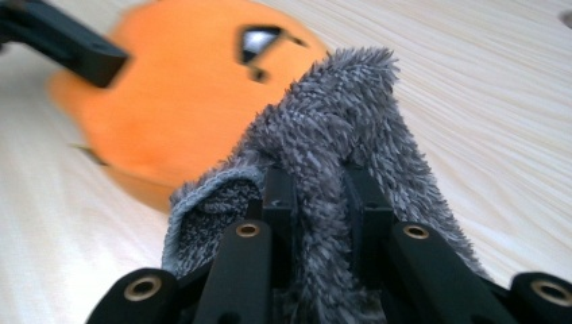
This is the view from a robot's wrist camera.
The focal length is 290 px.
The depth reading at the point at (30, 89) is 24.7 cm.
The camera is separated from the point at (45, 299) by 15.0 cm.
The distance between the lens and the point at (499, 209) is 17.5 cm.
